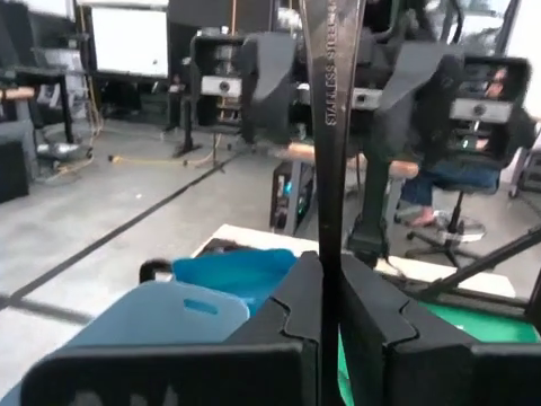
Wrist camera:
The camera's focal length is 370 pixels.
What's the camera's distance to the plain metal spoon at 327,124 (m)?
Approximately 0.09 m

From the camera, how far is the spot at 105,20 (m)?
Approximately 4.88 m

Could you figure out which of the spot at 222,84 and the spot at 9,165 is farther away?
The spot at 9,165

How far is the spot at 126,265 from where the picture was taken (m)?
Approximately 2.30 m

What's the additional depth of the spot at 161,174 compared with the spot at 538,256 (m)?
Approximately 1.18 m

The spot at 36,309 is how far from the camera (m)?
Approximately 1.88 m

